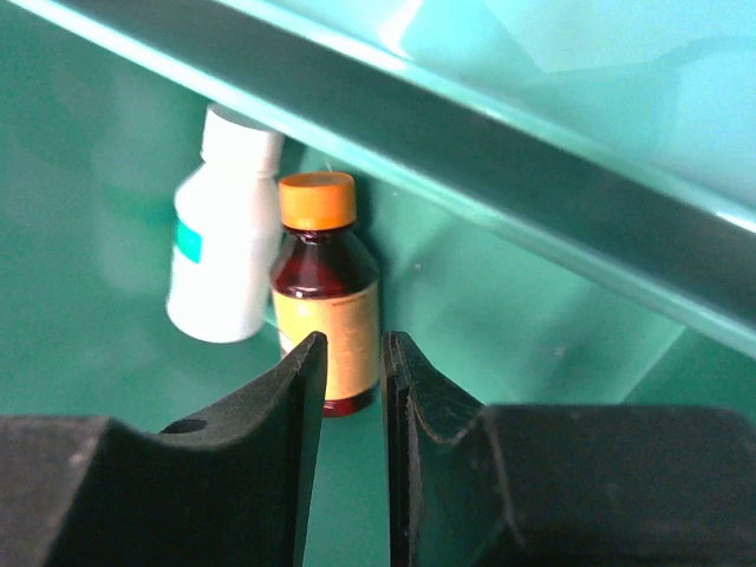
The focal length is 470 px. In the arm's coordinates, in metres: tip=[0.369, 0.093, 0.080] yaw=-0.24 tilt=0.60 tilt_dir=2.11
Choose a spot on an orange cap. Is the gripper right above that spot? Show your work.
Orange cap: at (318, 203)
Where the gripper would land: (420, 267)
Error right in the image ≈ -0.027 m
Error up in the image ≈ 0.035 m
Image right, in the arm's axes = (cos(yaw), sin(yaw)) = (cos(-0.24), sin(-0.24)) = (0.971, -0.238)
Image up, in the arm's axes = (-sin(yaw), cos(yaw)) = (0.238, 0.971)
Move = error right × image right + error up × image up = -0.027 × (0.971, -0.238) + 0.035 × (0.238, 0.971) = (-0.018, 0.040) m
Target = tip + move = (0.369, 0.093) + (-0.018, 0.040) = (0.351, 0.133) m
Distance to move = √((-0.018)² + 0.040²) = 0.044 m
Lined up (within 0.02 m)? 0.044 ≥ 0.02, so no
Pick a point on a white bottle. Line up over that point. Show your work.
White bottle: at (225, 254)
Where the gripper would land: (420, 267)
Error right in the image ≈ -0.070 m
Error up in the image ≈ 0.008 m
Image right, in the arm's axes = (cos(yaw), sin(yaw)) = (cos(-0.24), sin(-0.24)) = (0.971, -0.238)
Image up, in the arm's axes = (-sin(yaw), cos(yaw)) = (0.238, 0.971)
Move = error right × image right + error up × image up = -0.070 × (0.971, -0.238) + 0.008 × (0.238, 0.971) = (-0.066, 0.024) m
Target = tip + move = (0.369, 0.093) + (-0.066, 0.024) = (0.303, 0.117) m
Distance to move = √((-0.066)² + 0.024²) = 0.070 m
Lined up before moving (within 0.02 m)? 0.070 ≥ 0.02, so no
